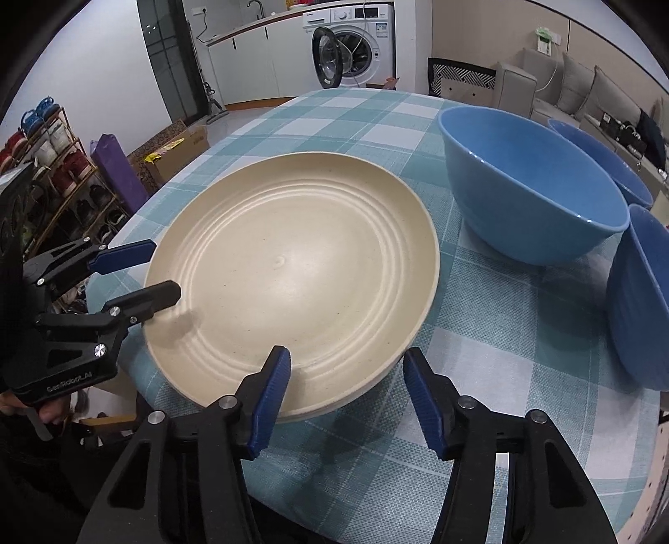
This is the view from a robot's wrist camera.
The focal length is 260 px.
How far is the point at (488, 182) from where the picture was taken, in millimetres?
114 mm
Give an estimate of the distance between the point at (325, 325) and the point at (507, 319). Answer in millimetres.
124 mm
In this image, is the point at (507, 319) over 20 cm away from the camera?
no
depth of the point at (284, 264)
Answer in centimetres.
17.1 cm
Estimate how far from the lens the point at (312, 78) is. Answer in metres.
1.442 m
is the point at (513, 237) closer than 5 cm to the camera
no
